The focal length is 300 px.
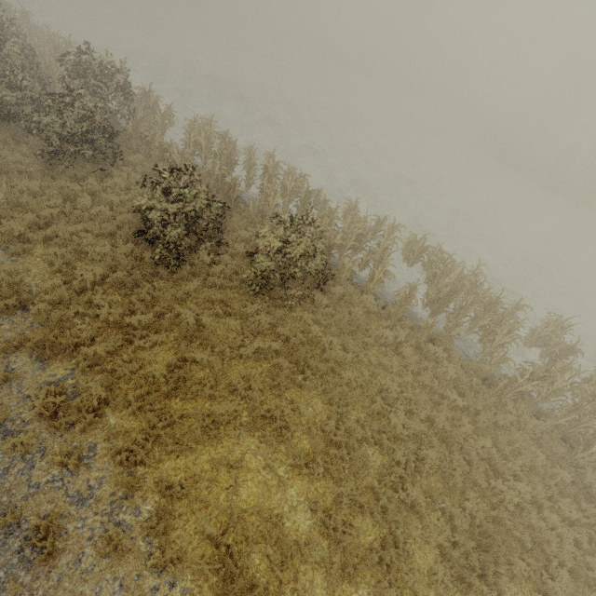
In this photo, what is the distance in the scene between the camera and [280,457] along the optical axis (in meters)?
6.81

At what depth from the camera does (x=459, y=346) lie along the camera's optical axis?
11.0 m

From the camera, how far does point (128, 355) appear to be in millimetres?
7172

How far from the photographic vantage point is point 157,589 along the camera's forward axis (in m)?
4.84

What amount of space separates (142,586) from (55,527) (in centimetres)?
168

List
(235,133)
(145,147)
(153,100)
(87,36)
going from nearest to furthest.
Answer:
(145,147) < (153,100) < (235,133) < (87,36)

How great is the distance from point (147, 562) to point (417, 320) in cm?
1022

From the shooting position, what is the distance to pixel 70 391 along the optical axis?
21.3 ft

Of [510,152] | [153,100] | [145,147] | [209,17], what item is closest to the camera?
[145,147]

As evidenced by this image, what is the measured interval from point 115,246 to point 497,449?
1308 cm

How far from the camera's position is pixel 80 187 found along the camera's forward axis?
35.0ft

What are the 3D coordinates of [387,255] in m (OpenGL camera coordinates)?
(3.33, 1.57, -11.05)

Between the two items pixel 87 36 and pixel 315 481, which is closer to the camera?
pixel 315 481

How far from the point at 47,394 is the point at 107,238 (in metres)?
5.44

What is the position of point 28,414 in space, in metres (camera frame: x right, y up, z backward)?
(-5.42, -2.35, -5.99)

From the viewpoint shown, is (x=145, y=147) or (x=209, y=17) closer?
(x=145, y=147)

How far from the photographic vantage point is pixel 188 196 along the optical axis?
27.5 feet

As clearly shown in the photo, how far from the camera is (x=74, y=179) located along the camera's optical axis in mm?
11391

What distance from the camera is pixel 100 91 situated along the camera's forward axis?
13289mm

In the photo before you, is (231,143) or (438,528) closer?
(438,528)
